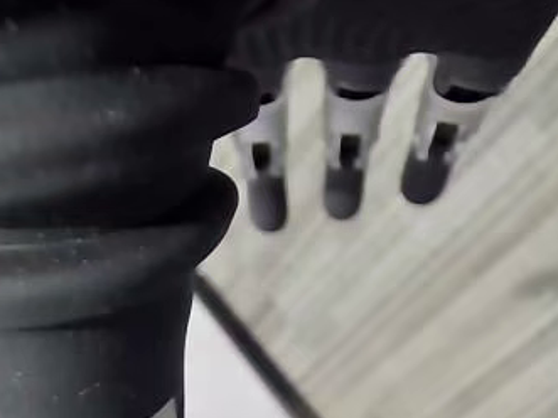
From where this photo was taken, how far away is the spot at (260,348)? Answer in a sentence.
The spot at (260,348) is at a depth of 76 centimeters.
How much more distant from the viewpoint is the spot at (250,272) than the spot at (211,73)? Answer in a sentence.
The range offset of the spot at (250,272) beyond the spot at (211,73) is 73 centimeters.
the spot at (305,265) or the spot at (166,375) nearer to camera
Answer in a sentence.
When the spot at (305,265) and the spot at (166,375) are compared by distance to the camera, the closer is the spot at (166,375).
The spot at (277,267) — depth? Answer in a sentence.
Seen from the camera, the spot at (277,267) lies at a depth of 76 centimeters.
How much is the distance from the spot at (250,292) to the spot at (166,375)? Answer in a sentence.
The spot at (250,292) and the spot at (166,375) sit about 73 centimeters from each other.
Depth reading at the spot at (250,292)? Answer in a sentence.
From the lens, the spot at (250,292) is about 79 centimeters away.
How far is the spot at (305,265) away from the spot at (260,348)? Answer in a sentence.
The estimated distance from the spot at (260,348) to the spot at (305,265) is 15 centimeters.
